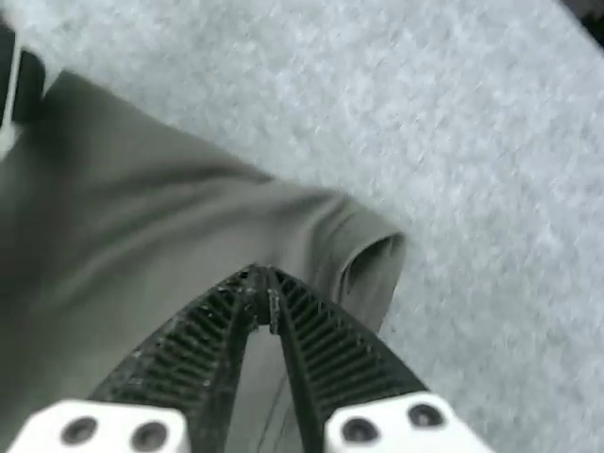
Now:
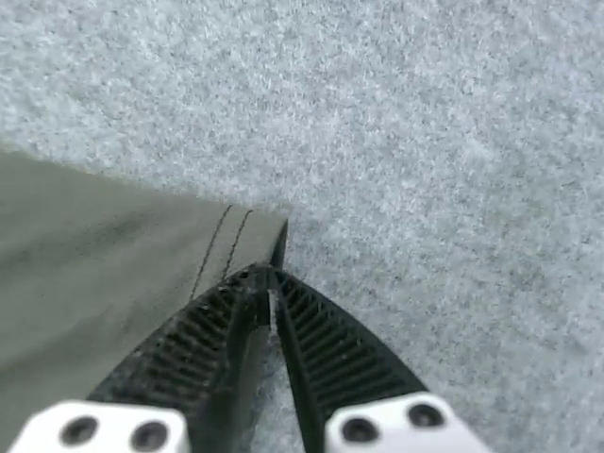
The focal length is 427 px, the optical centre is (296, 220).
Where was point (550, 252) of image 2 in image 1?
[581, 321]
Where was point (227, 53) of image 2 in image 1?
[399, 126]
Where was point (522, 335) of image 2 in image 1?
[548, 373]
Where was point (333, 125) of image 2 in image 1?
[458, 194]
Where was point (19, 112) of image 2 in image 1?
[254, 133]
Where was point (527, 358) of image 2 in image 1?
[547, 390]
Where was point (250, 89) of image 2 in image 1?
[408, 155]
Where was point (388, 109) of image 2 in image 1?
[497, 193]
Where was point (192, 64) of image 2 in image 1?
[374, 128]
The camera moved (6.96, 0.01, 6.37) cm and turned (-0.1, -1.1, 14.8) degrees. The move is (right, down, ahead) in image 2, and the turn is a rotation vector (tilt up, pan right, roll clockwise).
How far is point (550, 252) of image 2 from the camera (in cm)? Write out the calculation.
Match in image 1: (581, 321)
Lens distortion: small
Without the rotation = (581, 321) rotated by (0.1, 1.1, -14.8) degrees = (609, 243)
Shift in x = 609 - 550 = 59 px
Pixels from centre = 609 - 296 = 313 px
Depth = (focal length × move right - pixels from centre × move ahead) / shift = (427 × 6.96 - 313 × 6.37) / 59 = (2971.92 - 1993.81) / 59 = 978.11 / 59 = 16.6 cm
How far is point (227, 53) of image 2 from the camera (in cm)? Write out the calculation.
Match in image 1: (399, 126)
Lens distortion: small
Without the rotation = (399, 126) rotated by (0.1, 1.1, -14.8) degrees = (380, 100)
Shift in x = 380 - 227 = 153 px
Pixels from centre = 380 - 296 = 84 px
Depth = (focal length × move right - pixels from centre × move ahead) / shift = (427 × 6.96 - 84 × 6.37) / 153 = (2971.92 - 535.08) / 153 = 2436.84 / 153 = 15.9 cm
